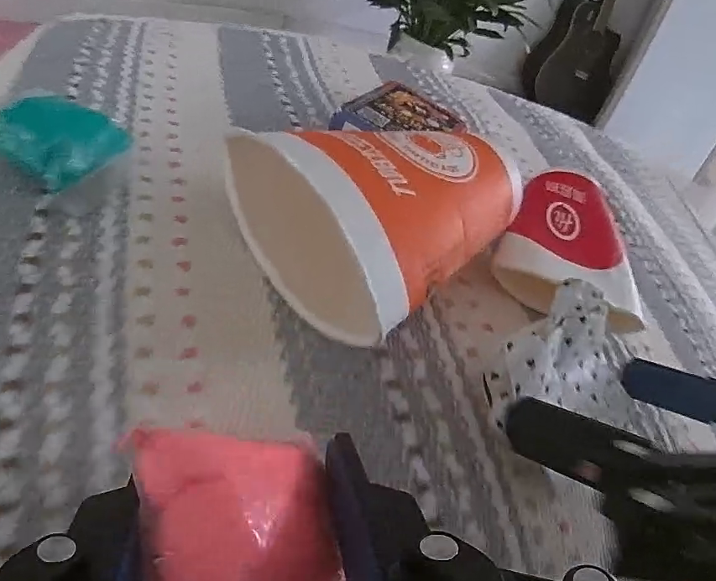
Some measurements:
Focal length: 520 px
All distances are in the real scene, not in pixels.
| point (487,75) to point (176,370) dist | 76.6 inches. |
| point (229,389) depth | 5.9 inches. |
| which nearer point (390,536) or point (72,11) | Point (390,536). |
